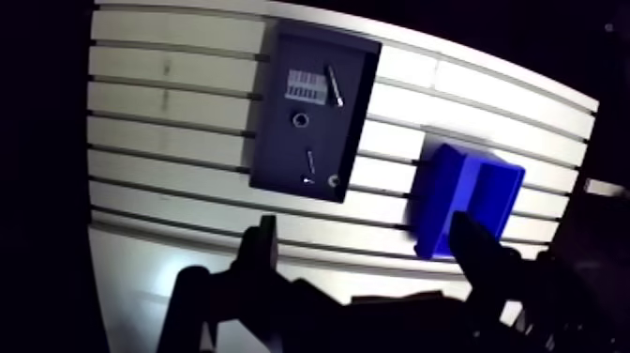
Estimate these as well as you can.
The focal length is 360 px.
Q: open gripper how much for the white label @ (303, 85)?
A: 0.036m
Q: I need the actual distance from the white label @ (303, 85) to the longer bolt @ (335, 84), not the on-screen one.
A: 0.040m
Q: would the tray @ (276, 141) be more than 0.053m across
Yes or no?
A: Yes
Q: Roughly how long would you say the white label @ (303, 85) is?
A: 0.052m
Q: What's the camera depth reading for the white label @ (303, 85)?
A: 0.433m
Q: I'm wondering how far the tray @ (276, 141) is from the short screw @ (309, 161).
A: 0.051m
